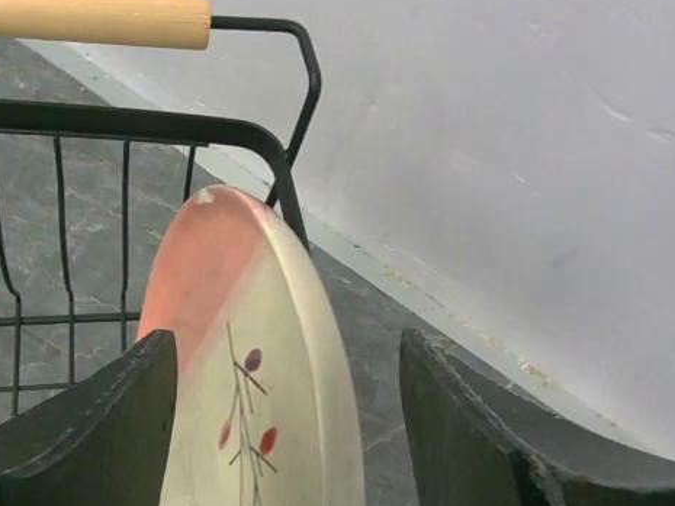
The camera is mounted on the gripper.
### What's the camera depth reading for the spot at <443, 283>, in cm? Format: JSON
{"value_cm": 42.2}

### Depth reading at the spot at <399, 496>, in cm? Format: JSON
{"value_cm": 34.4}

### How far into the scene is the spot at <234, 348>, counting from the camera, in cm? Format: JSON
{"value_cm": 21.4}

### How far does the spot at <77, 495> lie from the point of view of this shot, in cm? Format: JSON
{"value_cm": 8.0}

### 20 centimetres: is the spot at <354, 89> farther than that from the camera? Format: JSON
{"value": true}

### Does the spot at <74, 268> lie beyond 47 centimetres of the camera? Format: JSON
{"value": false}

